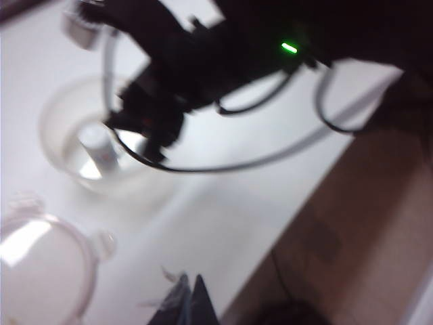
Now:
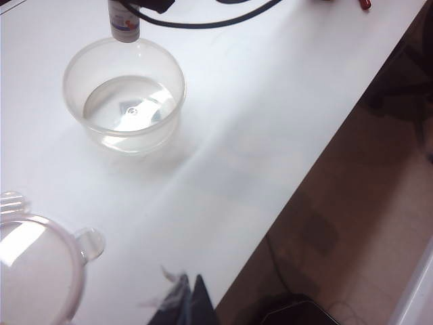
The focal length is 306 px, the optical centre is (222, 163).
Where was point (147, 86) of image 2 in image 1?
hidden
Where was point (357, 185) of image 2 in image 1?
[362, 193]
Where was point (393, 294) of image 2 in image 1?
[395, 304]
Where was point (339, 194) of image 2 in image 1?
[343, 202]
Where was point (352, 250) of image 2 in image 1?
[355, 258]
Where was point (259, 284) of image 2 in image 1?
[261, 289]
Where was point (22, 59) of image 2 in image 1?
[39, 58]
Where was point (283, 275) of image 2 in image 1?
[285, 281]
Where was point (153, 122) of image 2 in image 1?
hidden
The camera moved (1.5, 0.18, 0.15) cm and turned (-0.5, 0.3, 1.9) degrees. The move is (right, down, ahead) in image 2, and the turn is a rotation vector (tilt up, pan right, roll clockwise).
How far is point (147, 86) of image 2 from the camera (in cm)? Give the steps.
Match in image 1: hidden, so can't triangulate
Depth ~ 49.1 cm
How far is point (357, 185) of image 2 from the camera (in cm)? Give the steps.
Match in image 1: (362, 193)
Lens distortion: small
Corrected for the turn = (362, 193) rotated by (0.5, -0.3, -1.9) degrees = (361, 186)
Disparity in x = 361 - 357 = 4 px, too small to triangulate
Depth ~ 133.3 cm
